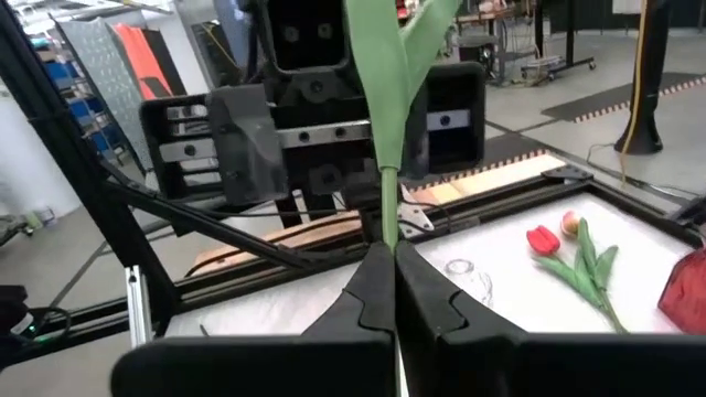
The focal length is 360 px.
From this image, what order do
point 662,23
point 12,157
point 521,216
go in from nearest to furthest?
point 521,216
point 662,23
point 12,157

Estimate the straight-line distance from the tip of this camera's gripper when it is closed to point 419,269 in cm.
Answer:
2.4

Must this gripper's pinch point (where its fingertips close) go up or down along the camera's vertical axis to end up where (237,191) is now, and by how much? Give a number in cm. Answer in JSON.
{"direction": "up", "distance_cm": 2.3}

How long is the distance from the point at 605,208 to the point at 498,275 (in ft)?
0.743

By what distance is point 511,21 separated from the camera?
15.345 ft

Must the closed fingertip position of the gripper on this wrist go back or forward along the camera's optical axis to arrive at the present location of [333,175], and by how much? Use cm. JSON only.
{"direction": "forward", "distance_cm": 10.2}

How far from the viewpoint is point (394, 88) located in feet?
0.362

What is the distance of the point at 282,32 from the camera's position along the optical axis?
0.194m

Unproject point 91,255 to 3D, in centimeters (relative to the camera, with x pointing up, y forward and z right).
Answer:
(-44.6, 283.9, -214.4)

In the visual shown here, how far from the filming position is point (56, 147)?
0.429m

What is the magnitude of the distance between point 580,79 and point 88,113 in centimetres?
588.7

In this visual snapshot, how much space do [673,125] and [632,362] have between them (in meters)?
3.436

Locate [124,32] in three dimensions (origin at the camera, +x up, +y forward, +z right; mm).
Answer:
(1874, 3953, -2616)

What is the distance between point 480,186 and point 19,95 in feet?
2.289

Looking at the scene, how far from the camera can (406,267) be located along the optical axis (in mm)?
86

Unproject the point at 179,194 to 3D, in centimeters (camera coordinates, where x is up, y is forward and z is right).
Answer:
(0.3, 19.6, -9.8)

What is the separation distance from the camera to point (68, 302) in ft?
7.563

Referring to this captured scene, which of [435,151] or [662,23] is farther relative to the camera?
[662,23]

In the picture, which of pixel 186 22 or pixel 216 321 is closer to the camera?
pixel 216 321

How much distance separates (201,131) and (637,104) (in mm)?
2788

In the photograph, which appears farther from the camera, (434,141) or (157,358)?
(434,141)

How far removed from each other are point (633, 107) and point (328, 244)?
2524mm

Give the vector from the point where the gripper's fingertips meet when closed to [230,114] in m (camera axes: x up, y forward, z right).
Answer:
(0.059, 0.060, -0.071)

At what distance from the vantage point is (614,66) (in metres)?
4.082

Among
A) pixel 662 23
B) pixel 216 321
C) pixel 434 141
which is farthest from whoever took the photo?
pixel 662 23

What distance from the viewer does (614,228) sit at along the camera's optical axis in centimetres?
51.0

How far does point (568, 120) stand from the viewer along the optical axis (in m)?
3.052
